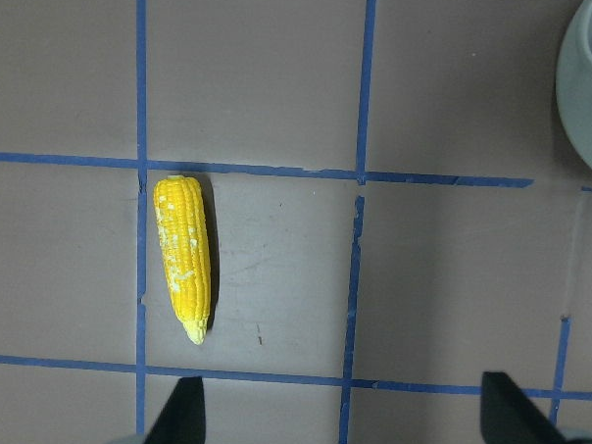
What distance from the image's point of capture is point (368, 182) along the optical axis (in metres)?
0.485

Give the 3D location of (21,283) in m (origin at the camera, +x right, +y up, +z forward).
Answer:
(-0.310, -0.070, 0.525)

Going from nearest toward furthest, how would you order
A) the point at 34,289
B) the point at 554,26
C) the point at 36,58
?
1. the point at 554,26
2. the point at 36,58
3. the point at 34,289

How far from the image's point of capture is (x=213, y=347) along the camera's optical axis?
1.722 feet

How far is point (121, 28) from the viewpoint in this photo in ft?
1.547

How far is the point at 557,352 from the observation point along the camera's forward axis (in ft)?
1.652

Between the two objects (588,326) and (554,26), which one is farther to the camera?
(588,326)

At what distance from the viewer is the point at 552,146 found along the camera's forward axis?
0.469 m

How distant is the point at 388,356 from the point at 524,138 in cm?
27.6

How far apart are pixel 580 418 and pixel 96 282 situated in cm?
57.2

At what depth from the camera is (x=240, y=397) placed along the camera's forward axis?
1.747 feet

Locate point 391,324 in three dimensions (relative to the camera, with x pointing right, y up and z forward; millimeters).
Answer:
(106, -115, 509)

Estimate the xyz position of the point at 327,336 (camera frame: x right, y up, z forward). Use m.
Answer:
(0.036, -0.129, 0.515)

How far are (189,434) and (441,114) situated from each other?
42.2 cm

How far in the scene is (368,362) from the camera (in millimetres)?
517

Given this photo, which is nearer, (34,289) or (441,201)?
(441,201)

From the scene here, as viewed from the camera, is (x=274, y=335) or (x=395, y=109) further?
(x=274, y=335)

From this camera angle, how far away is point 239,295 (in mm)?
514

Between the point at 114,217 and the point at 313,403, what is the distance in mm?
307

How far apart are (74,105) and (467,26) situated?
413mm

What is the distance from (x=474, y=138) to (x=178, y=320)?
0.378 m

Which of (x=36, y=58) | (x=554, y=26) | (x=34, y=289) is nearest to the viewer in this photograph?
(x=554, y=26)

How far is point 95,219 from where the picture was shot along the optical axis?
0.509 meters
